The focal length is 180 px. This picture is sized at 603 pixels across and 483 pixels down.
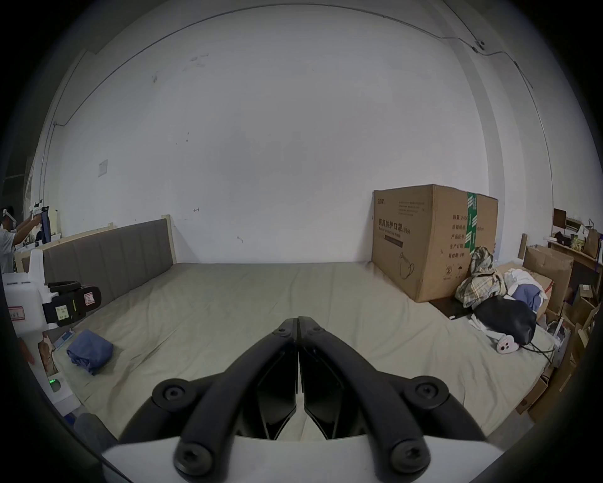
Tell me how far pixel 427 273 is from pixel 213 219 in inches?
50.92

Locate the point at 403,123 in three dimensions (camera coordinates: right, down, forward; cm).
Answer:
(76.2, -88.2, 100.0)

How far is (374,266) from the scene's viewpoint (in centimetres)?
108.9

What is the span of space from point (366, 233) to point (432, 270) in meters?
0.618

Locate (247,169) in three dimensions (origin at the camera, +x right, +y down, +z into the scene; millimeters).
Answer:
(-358, -481, 1088)

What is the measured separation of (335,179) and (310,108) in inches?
21.25

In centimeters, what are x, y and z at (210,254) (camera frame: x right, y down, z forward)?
(-66.8, 8.9, 120.2)

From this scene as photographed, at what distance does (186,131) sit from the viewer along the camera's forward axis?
3.273 feet

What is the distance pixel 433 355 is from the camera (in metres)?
0.347

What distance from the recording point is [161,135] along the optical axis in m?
0.983

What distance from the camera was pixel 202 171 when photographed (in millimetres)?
1077

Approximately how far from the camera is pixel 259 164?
108.2 centimetres

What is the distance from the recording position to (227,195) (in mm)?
1121

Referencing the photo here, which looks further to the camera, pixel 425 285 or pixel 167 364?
pixel 425 285

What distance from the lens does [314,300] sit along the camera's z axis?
71.7cm

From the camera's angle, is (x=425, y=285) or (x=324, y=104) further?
(x=324, y=104)

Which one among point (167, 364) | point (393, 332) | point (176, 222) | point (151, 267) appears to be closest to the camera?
point (167, 364)

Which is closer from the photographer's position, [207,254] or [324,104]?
[324,104]

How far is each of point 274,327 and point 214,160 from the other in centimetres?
112.1

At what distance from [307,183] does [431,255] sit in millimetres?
831

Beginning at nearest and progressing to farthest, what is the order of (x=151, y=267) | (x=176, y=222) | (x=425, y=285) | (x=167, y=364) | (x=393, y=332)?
(x=167, y=364), (x=393, y=332), (x=425, y=285), (x=151, y=267), (x=176, y=222)

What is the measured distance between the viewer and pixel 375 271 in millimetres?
1018

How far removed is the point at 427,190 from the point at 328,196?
0.652 metres
